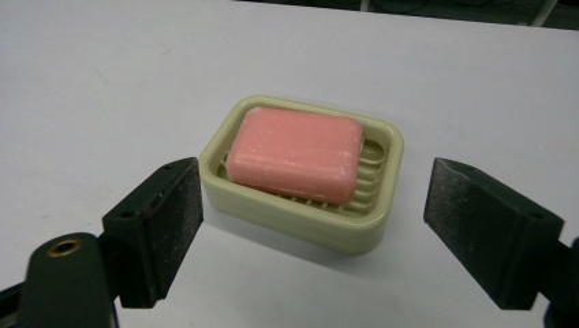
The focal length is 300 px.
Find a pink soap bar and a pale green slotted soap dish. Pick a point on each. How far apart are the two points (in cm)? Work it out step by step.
Pink soap bar: pixel (294, 153), depth ≈ 17.1 cm
Pale green slotted soap dish: pixel (343, 228), depth ≈ 15.9 cm
Difference in the image plane ≈ 4.8 cm
Depth difference = 17.1 − 15.9 = 1.2 cm
Straight-line distance = √(difference in the image plane² + depth difference²) = √(4.8² + 1.2²) = 4.9 cm
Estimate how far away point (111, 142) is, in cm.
25.1
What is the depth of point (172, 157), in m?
0.24
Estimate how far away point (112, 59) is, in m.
0.33
